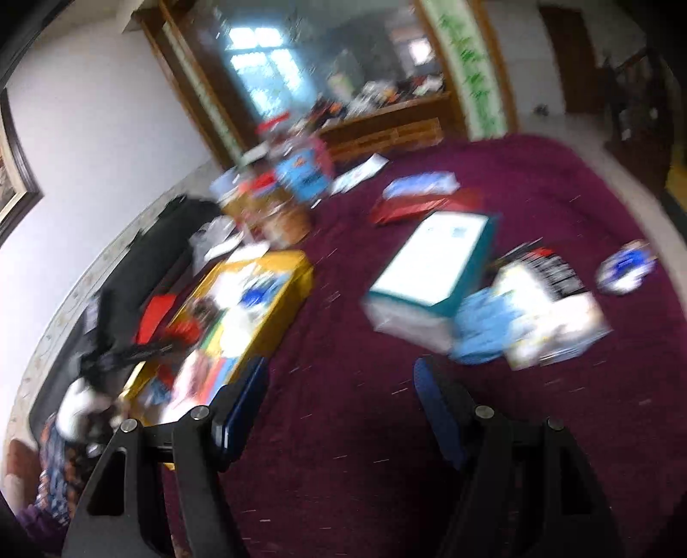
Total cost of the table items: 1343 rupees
Query: Depth estimate for the teal-and-white box at (434, 266), please. [m]
Result: 0.22m
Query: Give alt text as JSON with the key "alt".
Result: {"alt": "Gripper jaws over a cluttered table covered with a dark purple cloth"}
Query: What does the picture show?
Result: A table with a dark purple cloth holds a yellow container full of items, jars, a box and several packets, with black gripper jaws in the foreground.
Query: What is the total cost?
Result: 1343 rupees
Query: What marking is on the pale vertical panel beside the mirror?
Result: A green leafy design
